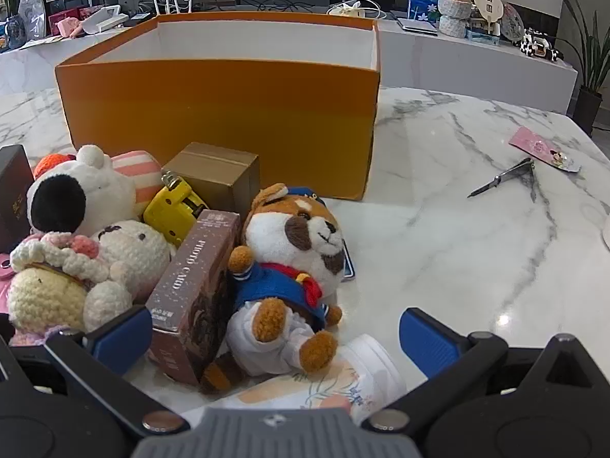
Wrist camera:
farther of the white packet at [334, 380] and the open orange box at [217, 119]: the open orange box
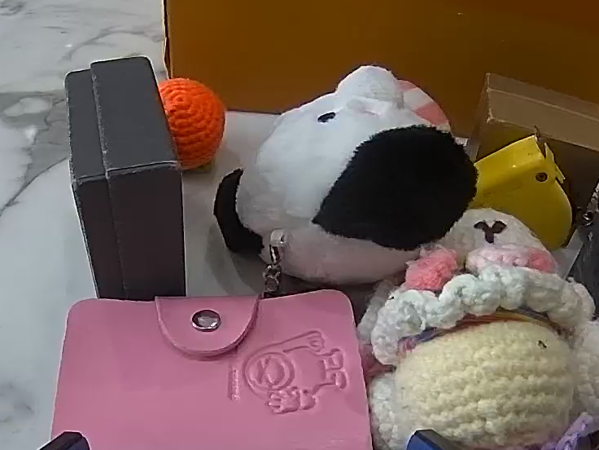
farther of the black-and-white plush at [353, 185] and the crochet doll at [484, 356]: the black-and-white plush
